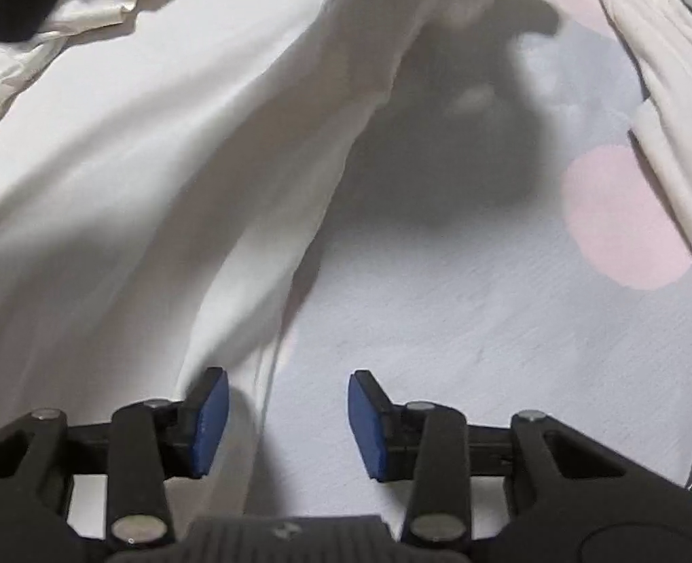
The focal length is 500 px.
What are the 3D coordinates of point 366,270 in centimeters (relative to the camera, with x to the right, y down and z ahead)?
(0.8, -0.4, 20.0)

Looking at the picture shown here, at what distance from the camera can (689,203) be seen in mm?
190

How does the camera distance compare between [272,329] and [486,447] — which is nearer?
[486,447]

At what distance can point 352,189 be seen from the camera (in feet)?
0.701

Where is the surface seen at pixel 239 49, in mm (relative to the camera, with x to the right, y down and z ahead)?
(-55, -124, 250)

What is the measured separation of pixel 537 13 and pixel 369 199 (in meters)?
0.163

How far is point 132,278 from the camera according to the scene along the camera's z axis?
0.200 meters

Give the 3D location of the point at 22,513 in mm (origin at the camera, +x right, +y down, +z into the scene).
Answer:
(-41, 31, 51)

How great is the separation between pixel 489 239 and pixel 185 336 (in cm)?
12.7

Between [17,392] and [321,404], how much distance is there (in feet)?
0.430

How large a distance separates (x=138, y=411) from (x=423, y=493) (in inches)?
2.21

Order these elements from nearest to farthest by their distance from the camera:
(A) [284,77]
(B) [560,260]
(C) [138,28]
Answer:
(B) [560,260], (A) [284,77], (C) [138,28]

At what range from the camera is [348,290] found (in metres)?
0.198

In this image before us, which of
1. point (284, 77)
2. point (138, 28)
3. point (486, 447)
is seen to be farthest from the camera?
point (138, 28)

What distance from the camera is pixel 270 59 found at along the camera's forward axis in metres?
0.243

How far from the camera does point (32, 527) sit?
0.162 ft

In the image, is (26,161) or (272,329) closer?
(272,329)

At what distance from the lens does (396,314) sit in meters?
0.193

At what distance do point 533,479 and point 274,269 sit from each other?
0.471 feet

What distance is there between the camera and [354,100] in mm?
227

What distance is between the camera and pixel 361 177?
216 mm

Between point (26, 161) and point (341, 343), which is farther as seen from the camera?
point (26, 161)

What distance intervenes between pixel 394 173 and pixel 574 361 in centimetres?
10.8
